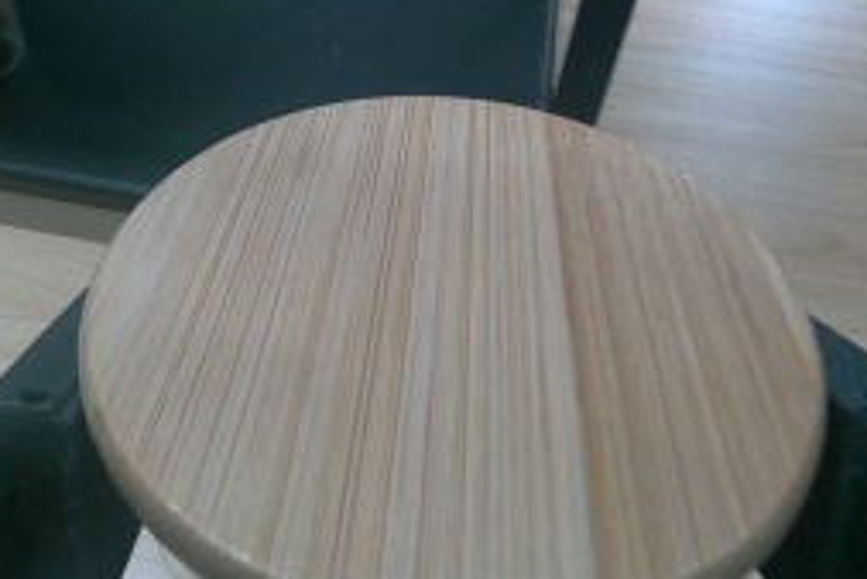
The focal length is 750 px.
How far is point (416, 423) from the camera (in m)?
0.063
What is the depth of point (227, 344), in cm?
7.0
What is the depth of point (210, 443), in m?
0.062
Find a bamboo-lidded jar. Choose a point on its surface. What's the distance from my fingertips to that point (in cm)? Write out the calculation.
Where the fingertips would meet: at (414, 304), depth ≈ 11.2 cm
Bamboo-lidded jar: at (454, 378), depth ≈ 6.7 cm
Forward = object depth - fingertip depth = 6.7 - 11.2 = -4.5 cm
Right of the fingertips ≈ 0.0 cm
Down from the fingertips ≈ 0.4 cm
Total distance = √(forward² + right² + down²) = √((-4.5)² + 0.0² + 0.4²) = 4.5 cm
